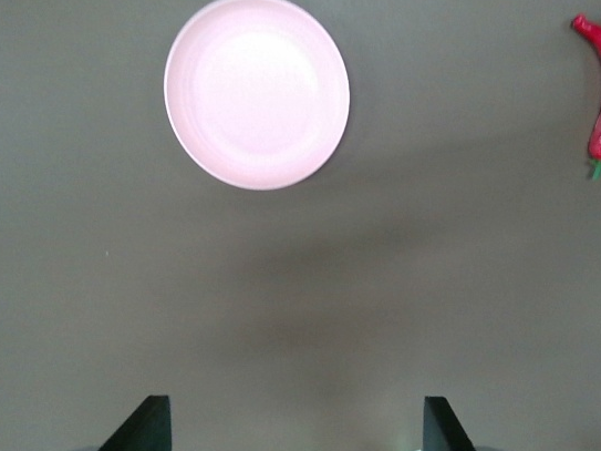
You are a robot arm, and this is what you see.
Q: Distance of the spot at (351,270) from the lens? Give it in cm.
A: 54.7cm
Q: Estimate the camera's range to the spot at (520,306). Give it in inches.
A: 21.6in
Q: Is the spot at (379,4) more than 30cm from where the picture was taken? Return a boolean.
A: True
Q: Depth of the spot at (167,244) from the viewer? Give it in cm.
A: 54.8cm
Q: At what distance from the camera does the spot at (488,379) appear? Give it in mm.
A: 586mm
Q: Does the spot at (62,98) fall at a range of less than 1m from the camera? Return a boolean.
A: True
